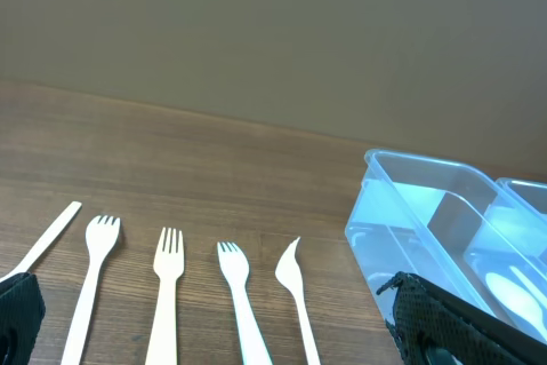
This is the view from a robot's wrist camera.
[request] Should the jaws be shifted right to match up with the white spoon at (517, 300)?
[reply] yes
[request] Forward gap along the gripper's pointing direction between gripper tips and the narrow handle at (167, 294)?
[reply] about 147 millimetres
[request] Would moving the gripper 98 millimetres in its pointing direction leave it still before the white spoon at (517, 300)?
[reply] yes
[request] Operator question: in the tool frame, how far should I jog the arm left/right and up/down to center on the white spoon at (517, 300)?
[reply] 280 millimetres to the right / 197 millimetres down
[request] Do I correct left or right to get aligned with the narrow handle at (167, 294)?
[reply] left
